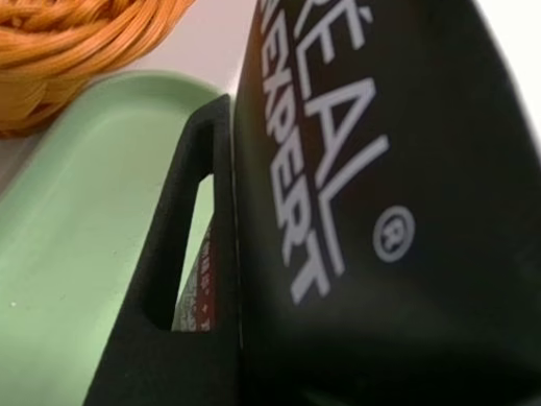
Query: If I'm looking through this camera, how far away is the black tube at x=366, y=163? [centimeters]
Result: 6.2 cm.
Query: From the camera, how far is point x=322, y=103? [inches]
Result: 2.8 in from the camera.
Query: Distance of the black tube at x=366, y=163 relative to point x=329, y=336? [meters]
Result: Around 0.016 m, point to point.
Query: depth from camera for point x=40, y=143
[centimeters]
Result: Maybe 20.7 cm.
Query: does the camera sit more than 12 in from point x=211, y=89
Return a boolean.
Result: False
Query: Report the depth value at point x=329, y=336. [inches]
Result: Somewhere near 2.5 in.
